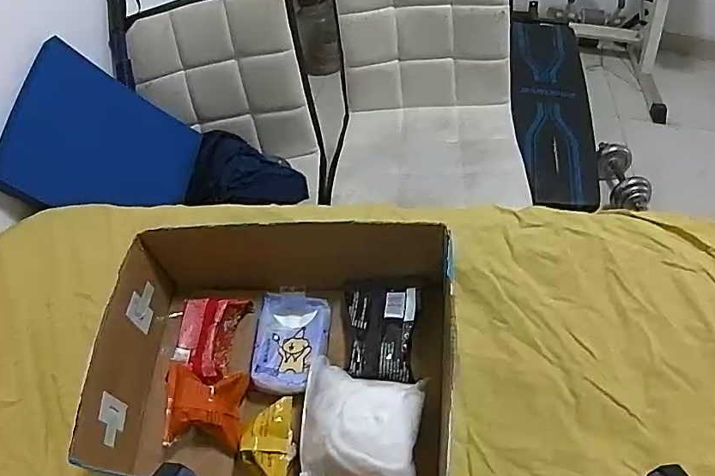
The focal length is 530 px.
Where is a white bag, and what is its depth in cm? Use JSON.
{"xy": [358, 426], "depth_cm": 43.7}
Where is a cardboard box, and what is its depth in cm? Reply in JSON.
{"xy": [229, 260], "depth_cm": 54.0}
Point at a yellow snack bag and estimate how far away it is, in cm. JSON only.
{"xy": [267, 442], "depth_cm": 44.4}
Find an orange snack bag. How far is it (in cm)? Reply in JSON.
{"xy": [205, 407], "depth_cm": 46.7}
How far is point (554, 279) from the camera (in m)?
0.578
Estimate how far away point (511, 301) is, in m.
0.566
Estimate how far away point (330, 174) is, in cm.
112.3
